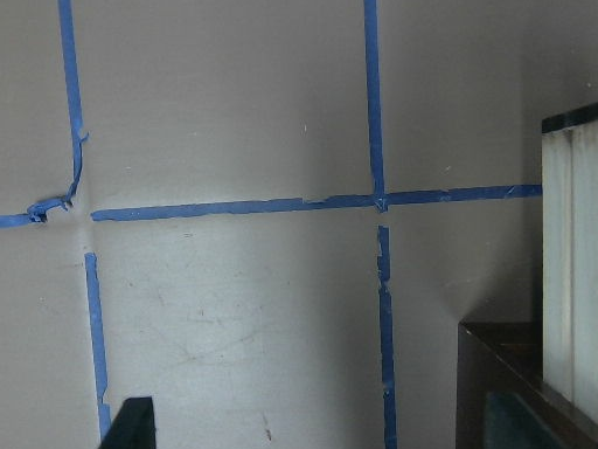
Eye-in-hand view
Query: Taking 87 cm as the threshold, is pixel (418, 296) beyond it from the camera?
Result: No
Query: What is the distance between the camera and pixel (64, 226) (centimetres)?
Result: Roughly 44 cm
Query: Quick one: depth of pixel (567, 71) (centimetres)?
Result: Roughly 44 cm
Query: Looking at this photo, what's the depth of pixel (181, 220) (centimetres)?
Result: Roughly 44 cm
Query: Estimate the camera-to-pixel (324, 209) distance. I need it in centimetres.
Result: Roughly 44 cm
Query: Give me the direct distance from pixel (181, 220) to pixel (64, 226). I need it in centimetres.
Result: Roughly 10 cm
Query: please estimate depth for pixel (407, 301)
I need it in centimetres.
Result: Roughly 45 cm
